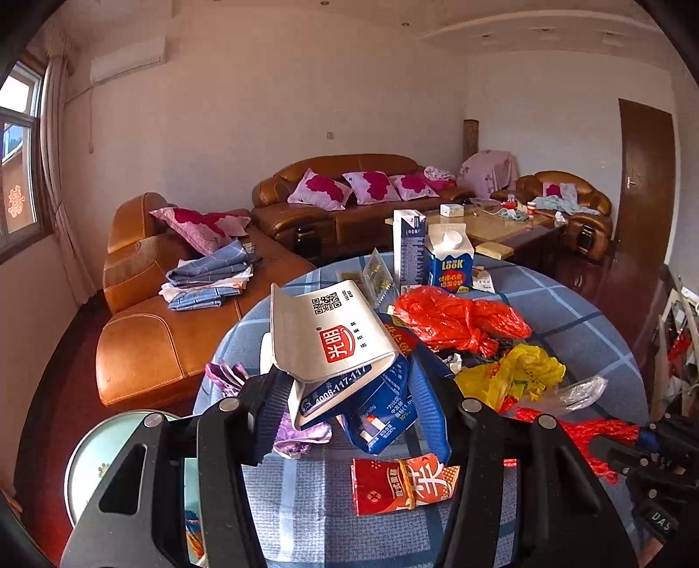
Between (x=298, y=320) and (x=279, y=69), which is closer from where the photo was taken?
(x=298, y=320)

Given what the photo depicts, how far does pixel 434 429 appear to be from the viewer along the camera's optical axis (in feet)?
0.246

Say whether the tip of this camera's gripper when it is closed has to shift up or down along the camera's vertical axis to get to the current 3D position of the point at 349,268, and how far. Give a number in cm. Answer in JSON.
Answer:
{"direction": "up", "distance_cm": 6.9}

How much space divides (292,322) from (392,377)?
2.15 inches

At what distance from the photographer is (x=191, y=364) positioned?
0.711 meters

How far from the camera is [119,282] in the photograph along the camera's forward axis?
0.862 meters

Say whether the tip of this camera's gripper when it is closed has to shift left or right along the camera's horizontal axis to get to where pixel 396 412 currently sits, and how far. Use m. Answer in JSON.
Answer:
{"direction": "right", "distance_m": 0.023}

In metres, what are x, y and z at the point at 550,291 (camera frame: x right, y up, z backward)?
(0.353, -0.008, -0.380)

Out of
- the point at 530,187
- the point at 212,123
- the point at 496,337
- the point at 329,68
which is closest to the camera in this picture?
the point at 496,337

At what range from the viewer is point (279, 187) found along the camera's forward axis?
225.3 centimetres

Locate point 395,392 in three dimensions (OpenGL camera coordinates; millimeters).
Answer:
(22, -52, -124)

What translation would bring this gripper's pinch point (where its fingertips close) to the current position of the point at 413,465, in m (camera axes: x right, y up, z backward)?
(0.046, -0.095, -0.030)

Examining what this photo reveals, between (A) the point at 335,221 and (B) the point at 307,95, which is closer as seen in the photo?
(A) the point at 335,221

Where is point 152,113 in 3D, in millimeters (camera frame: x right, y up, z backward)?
(-1820, 1594, -1580)

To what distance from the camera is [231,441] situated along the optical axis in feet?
0.210

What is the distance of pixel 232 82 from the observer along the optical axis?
6.146ft

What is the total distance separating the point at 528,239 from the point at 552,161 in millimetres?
2688

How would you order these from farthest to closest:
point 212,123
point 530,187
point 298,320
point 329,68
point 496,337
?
point 530,187 > point 329,68 > point 212,123 > point 496,337 > point 298,320

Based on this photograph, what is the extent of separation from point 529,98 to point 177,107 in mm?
4404

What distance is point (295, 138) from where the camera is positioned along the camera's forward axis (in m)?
2.462

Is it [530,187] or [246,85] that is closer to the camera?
[246,85]

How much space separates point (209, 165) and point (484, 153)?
3.653 m

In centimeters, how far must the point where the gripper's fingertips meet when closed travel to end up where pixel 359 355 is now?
2.2

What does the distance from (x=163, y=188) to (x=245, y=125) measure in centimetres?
98.6

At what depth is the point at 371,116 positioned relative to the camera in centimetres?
278.8

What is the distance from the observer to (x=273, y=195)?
2.221m

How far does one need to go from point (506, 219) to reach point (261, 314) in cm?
169.0
